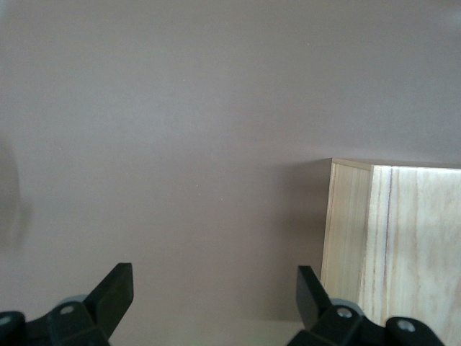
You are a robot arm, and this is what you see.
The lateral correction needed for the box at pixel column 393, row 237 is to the right.
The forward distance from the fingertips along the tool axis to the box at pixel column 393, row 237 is 11 inches.
